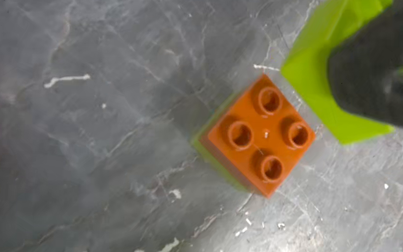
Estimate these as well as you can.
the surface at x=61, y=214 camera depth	140 mm
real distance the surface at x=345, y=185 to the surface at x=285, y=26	87 mm
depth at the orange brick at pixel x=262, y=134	116 mm
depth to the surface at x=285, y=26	166 mm
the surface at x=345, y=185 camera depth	165 mm
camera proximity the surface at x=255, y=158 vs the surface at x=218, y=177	the surface at x=255, y=158
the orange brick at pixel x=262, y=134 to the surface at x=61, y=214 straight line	83 mm
